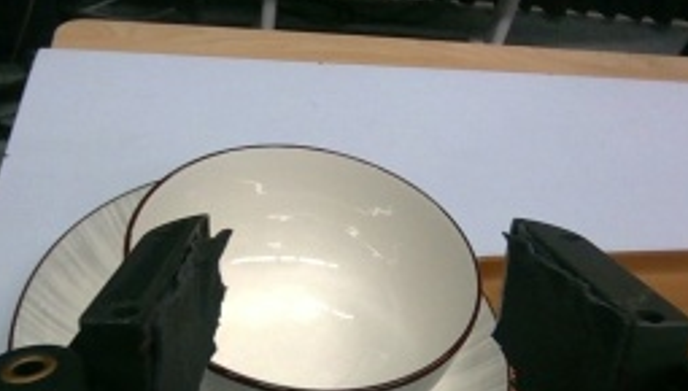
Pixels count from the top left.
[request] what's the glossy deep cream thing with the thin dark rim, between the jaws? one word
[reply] Bowl
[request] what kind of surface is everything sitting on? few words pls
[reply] White sheet on a wooden tabletop
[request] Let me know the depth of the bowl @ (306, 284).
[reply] 26.1 cm or so.
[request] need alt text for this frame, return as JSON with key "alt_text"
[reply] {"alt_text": "Dark gripper jaws on either side of a shiny cream bowl with a dark brown rim, resting on a plate"}
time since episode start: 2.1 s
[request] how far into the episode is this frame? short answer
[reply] 2.1 s
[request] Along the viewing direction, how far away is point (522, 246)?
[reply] Roughly 9.7 cm.
